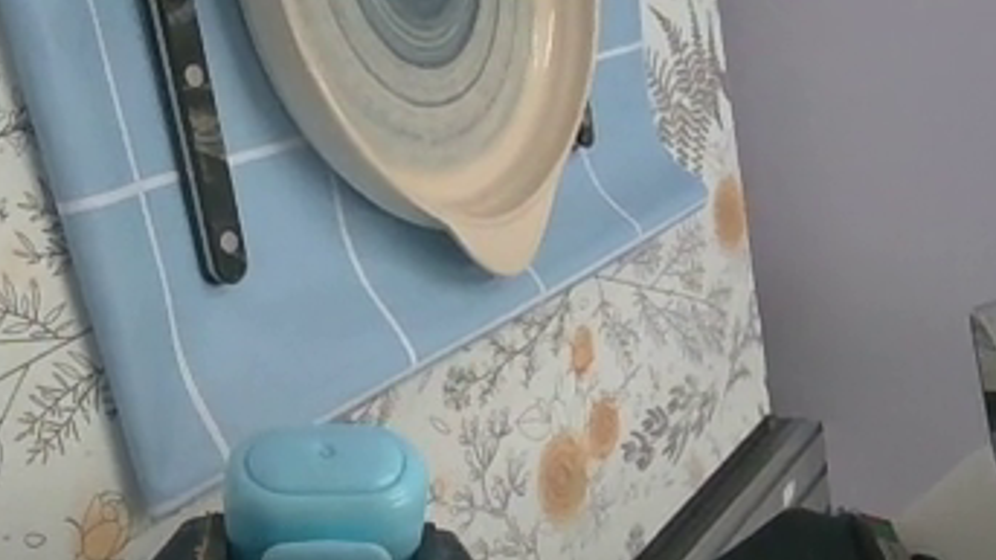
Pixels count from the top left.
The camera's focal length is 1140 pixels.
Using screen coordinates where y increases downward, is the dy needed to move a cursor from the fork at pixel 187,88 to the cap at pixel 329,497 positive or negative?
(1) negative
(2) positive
(2)
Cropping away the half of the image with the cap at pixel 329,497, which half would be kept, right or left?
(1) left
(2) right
(2)
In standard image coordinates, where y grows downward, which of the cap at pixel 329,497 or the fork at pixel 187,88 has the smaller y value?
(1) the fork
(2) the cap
(1)
